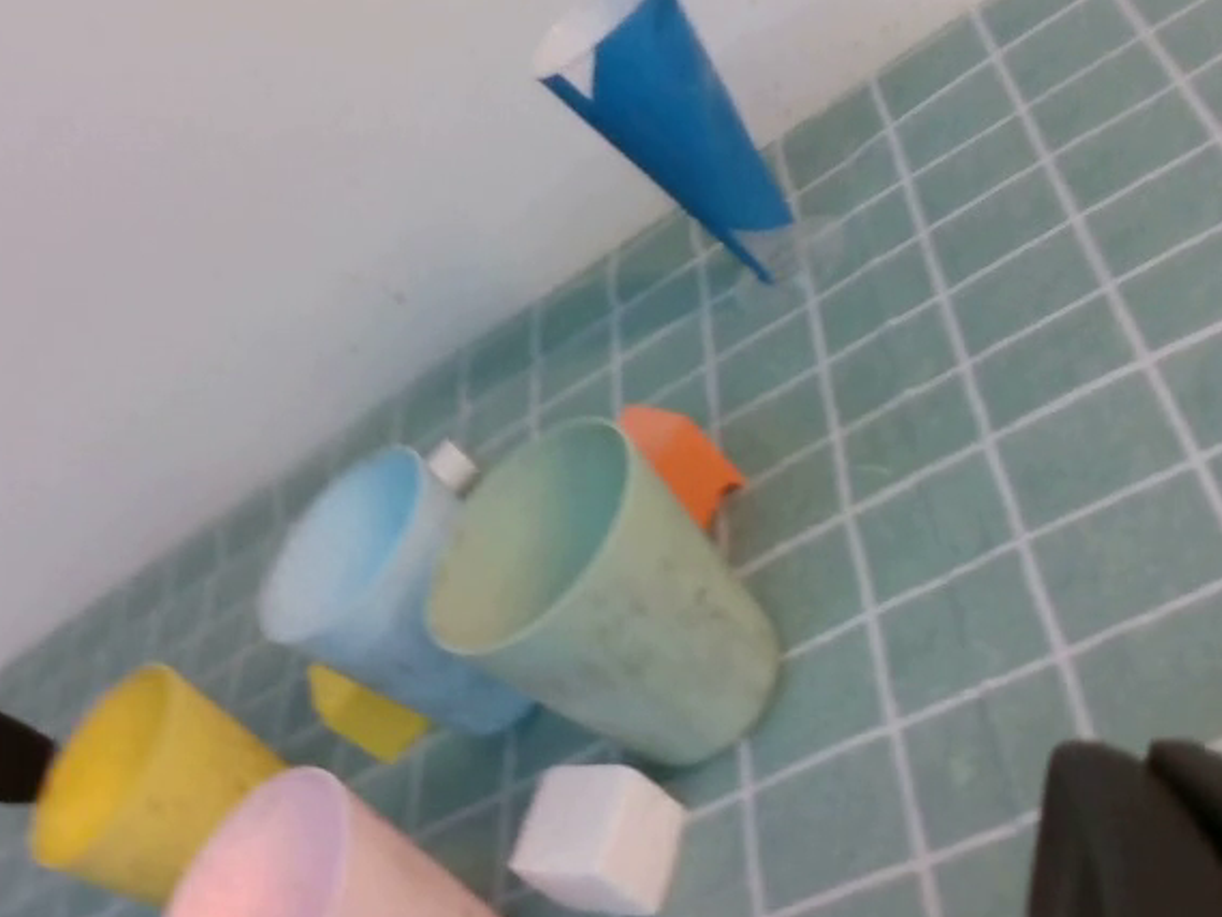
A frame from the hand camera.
Prompt: Depth estimate for the green cup at 580,587, please. I need it in inches. Leave out the unit.
Response: 13.2

Prompt: Depth estimate for the yellow cup at 198,759, please. I need it in inches. Leave out the unit.
Response: 17.5

Prompt: Depth estimate for the light blue cup at 374,608, please. I need it in inches. Leave out the unit.
Response: 16.6

Prompt: From this photo, how wide is the green cup at 580,587 (inches)? Leave out the unit.
Response: 2.7

Prompt: Quick question, how long is the green cup at 580,587 (inches)? Leave out the unit.
Response: 4.3

Prompt: Distance from the yellow cup at 198,759 to the light blue cup at 374,608 (inches)? Leave out the unit.
Response: 3.4

